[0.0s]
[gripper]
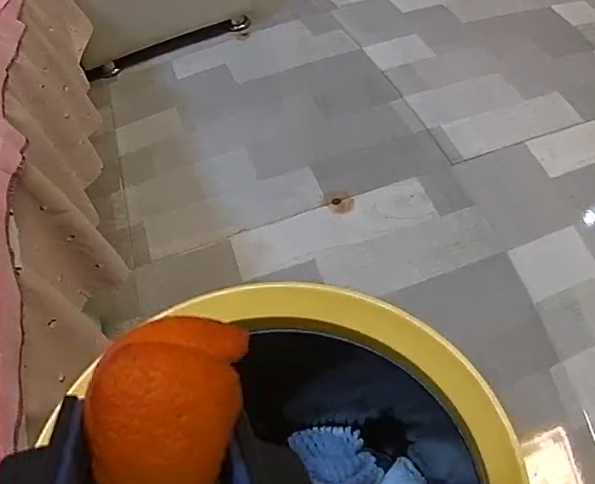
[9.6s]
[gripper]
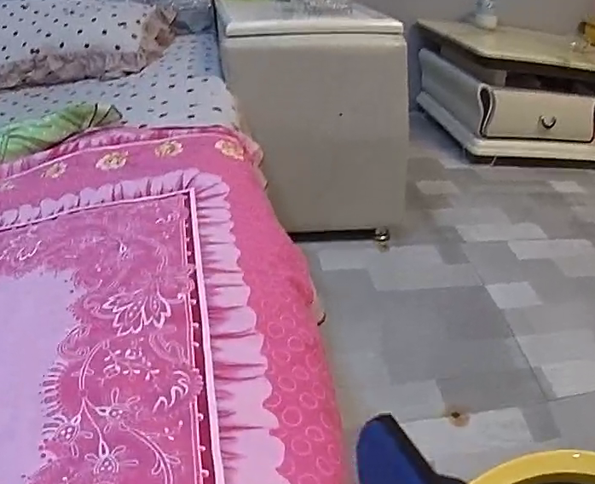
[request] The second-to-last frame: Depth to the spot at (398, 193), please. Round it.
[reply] The depth is 91 centimeters.
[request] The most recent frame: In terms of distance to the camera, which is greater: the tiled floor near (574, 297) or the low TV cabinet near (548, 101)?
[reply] The low TV cabinet, I'd say.
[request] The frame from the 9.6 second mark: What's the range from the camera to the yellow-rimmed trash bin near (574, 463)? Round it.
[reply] 36 centimeters, roughly.
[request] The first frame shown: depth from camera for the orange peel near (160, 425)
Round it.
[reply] 10 centimeters.
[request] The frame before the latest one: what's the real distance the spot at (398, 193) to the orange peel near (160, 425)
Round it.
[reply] The distance is about 85 centimeters.
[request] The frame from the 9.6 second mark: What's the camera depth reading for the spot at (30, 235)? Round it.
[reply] Roughly 56 centimeters.
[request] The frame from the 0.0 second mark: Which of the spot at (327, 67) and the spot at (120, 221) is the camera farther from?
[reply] The farther one is the spot at (327, 67).
